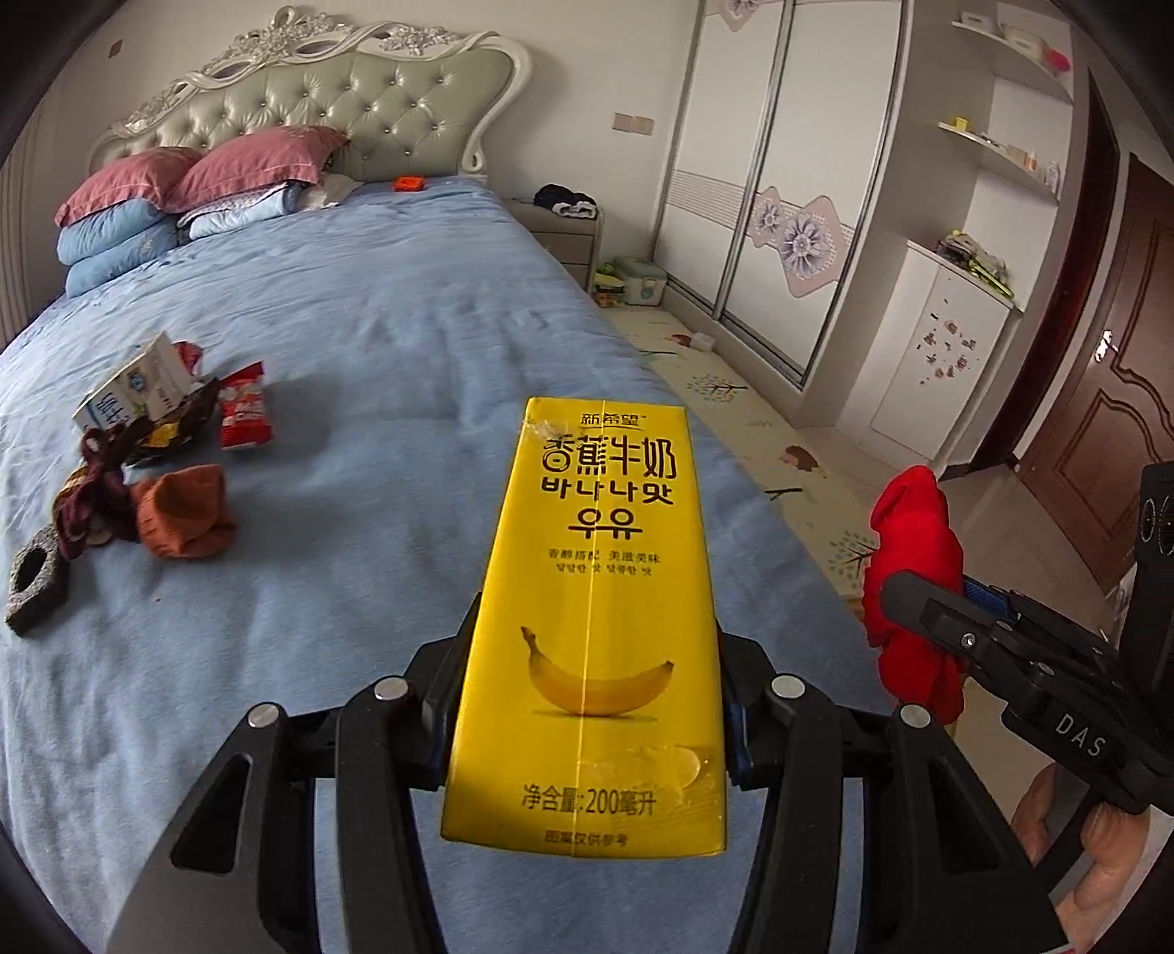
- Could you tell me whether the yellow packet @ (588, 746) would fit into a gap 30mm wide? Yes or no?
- No.
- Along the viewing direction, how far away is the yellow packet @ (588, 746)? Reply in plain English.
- In this image, the depth of the yellow packet @ (588, 746) is roughly 67mm.
